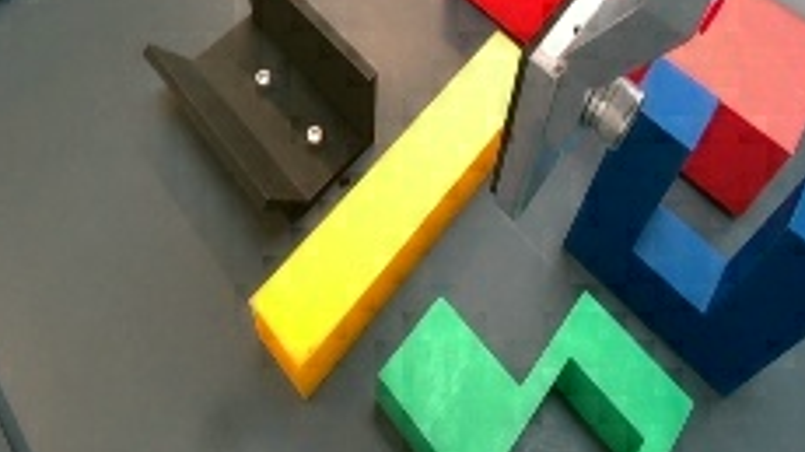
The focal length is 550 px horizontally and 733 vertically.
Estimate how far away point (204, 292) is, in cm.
30.8
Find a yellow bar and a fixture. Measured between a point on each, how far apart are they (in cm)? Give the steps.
Yellow bar: at (400, 208), depth ≈ 28.9 cm
Fixture: at (271, 103), depth ≈ 35.8 cm
Difference across the image ≈ 9.4 cm
Depth difference = 35.8 − 28.9 = 6.9 cm
Distance = √(difference across the image² + depth difference²) = √(9.4² + 6.9²) = 11.7 cm
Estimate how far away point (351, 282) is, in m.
0.27
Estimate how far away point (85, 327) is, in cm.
29.8
